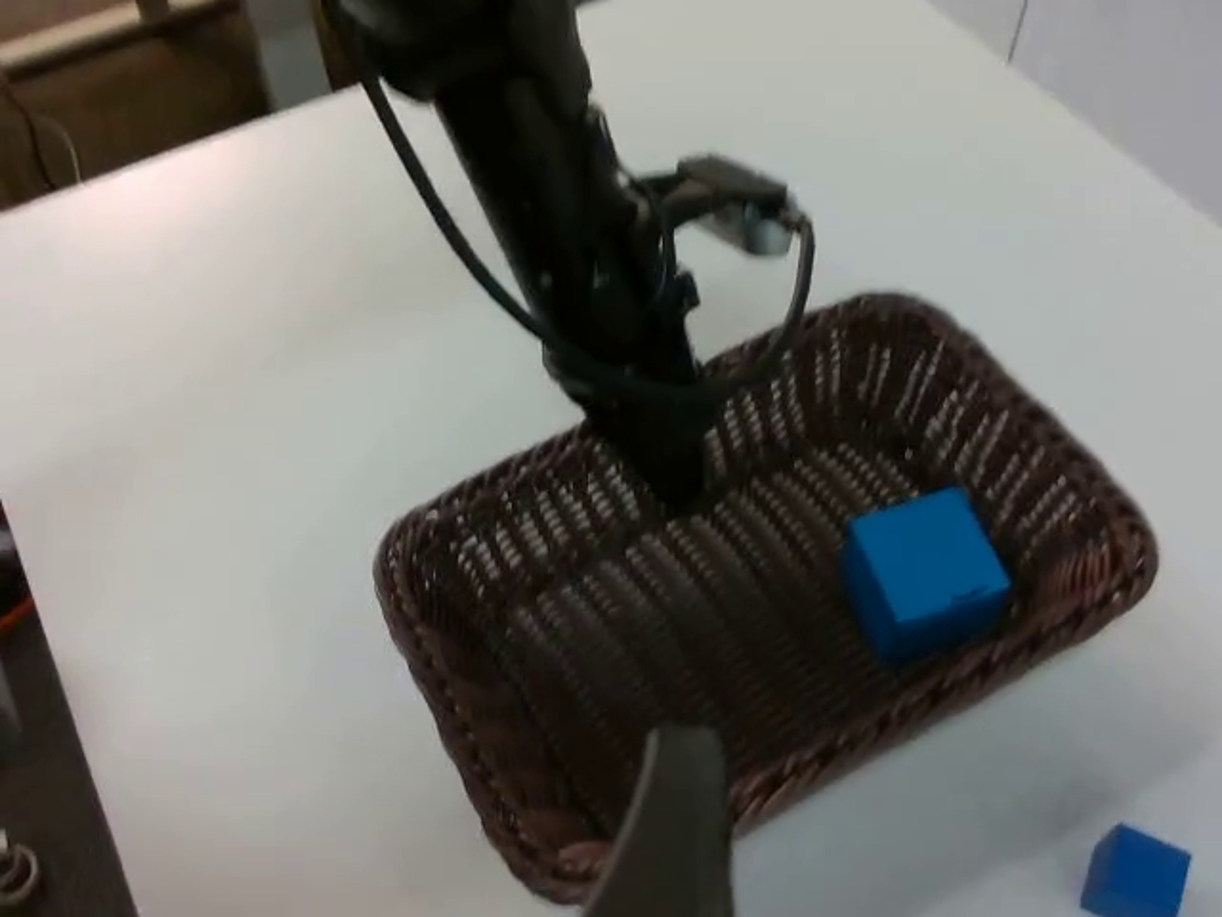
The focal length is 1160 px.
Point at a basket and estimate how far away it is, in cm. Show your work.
Location: (566, 619)
Endpoints: (439, 734), (1065, 433)
Size in the image = √((1065 − 439)² + (734 − 433)²) = 695 px
Real size ≈ 30.5 cm
Depth = focal length × real size ÷ size in the image = 1160 × 30.5 ÷ 695 = 50.9 cm
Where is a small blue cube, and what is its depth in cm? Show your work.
Location: (927, 583)
Endpoints: (853, 600), (996, 552)
Size in the image = √((996 − 853)² + (600 − 552)²) = 151 px
Real size ≈ 6.7 cm
Depth = focal length × real size ÷ size in the image = 1160 × 6.7 ÷ 151 = 51.5 cm
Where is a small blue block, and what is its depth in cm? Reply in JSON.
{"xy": [1138, 874], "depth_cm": 45.8}
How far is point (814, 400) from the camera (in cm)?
58.4
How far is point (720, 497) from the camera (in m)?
0.592
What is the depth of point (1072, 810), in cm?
50.3
